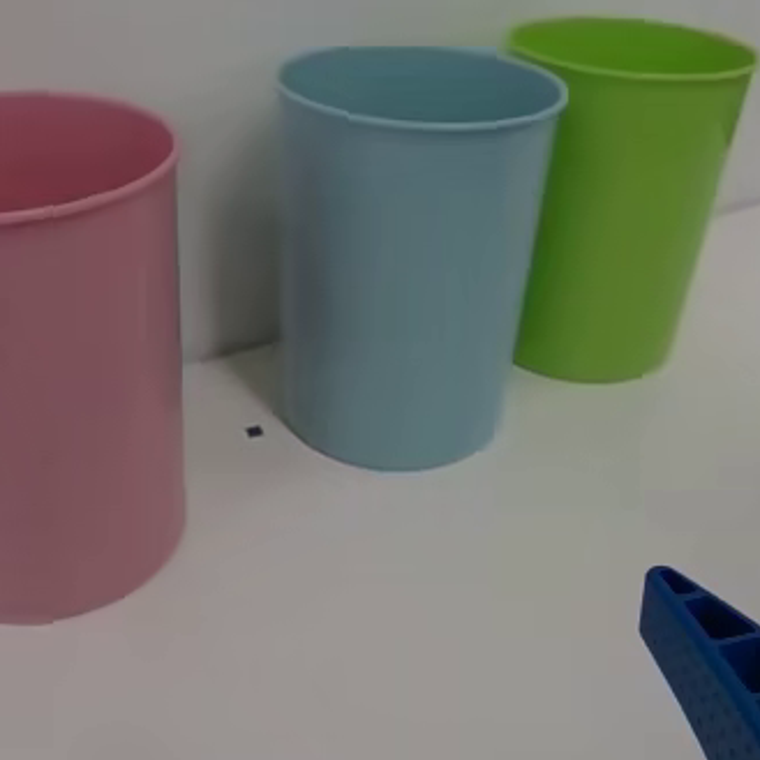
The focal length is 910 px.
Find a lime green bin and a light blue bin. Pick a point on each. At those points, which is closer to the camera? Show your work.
Lime green bin: at (641, 148), depth ≈ 55.6 cm
Light blue bin: at (410, 215), depth ≈ 47.1 cm
Depths: 47.1 < 55.6
Closer to the camera: light blue bin
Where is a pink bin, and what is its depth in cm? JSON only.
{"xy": [12, 313], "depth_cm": 36.2}
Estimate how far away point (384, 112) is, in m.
0.588
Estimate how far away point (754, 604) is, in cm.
46.9
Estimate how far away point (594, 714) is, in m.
0.410
